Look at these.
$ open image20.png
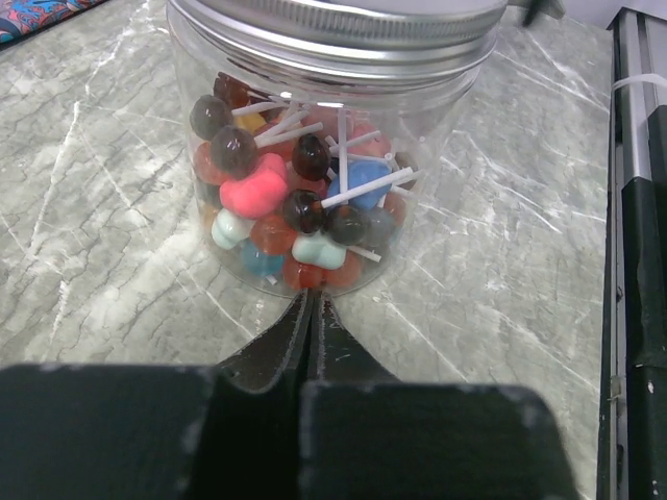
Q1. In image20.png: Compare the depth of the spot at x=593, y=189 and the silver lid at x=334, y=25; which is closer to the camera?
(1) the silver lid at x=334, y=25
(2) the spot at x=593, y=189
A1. 1

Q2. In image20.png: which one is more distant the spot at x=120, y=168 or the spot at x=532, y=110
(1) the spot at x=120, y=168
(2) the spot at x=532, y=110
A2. 2

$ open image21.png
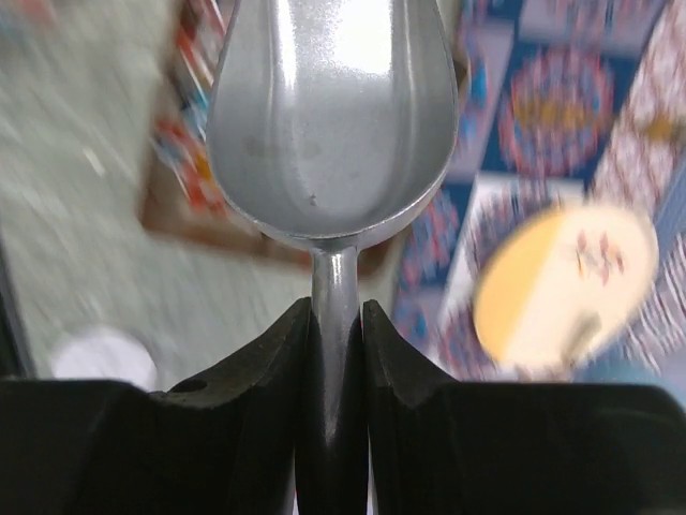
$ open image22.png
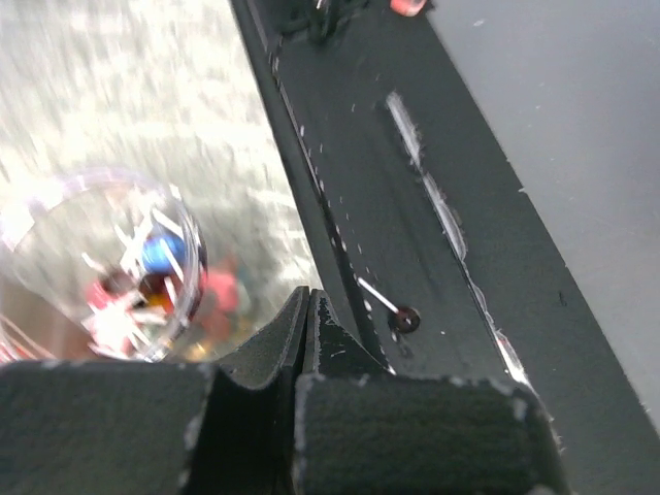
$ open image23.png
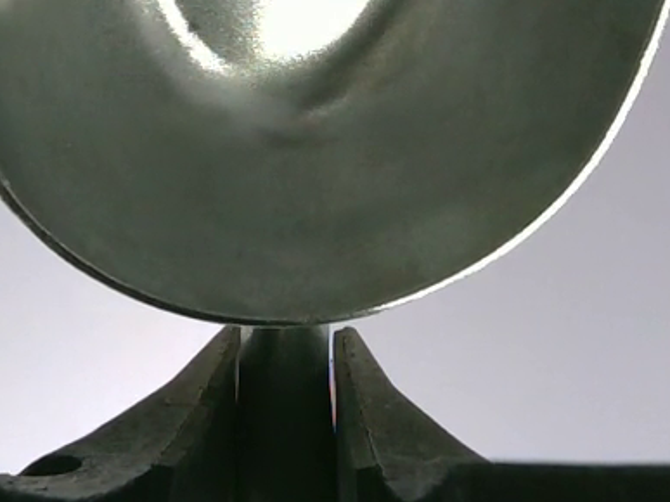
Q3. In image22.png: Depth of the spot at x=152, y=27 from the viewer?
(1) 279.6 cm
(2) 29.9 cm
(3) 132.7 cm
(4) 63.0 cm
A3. 2

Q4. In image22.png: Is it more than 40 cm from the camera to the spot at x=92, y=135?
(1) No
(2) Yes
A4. 1

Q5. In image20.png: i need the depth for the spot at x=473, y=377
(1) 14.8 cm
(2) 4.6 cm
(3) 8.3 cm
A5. 1

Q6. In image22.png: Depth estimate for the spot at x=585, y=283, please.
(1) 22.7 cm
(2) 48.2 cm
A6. 1

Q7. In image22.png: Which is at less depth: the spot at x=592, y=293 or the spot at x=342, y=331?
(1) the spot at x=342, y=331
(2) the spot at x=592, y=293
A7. 1

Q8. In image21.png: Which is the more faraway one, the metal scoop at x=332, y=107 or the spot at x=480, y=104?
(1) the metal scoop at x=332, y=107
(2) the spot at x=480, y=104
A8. 2

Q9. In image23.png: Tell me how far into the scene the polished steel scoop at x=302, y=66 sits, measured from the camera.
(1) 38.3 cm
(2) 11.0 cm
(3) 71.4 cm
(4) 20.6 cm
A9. 2

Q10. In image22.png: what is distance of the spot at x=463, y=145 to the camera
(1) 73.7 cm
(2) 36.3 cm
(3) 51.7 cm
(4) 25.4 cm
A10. 4

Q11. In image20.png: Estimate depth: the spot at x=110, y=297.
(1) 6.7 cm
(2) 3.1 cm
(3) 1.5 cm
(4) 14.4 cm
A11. 4

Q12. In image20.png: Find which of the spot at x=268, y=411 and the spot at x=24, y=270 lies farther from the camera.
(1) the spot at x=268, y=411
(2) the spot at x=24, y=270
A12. 2

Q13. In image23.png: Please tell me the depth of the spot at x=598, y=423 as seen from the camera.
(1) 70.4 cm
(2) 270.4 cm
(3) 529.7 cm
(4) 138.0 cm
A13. 1

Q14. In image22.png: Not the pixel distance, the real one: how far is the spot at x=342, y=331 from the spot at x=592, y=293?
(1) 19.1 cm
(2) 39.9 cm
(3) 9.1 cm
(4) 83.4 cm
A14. 1

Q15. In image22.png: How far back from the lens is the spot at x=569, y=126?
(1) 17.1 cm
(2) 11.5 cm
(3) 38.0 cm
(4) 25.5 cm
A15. 4

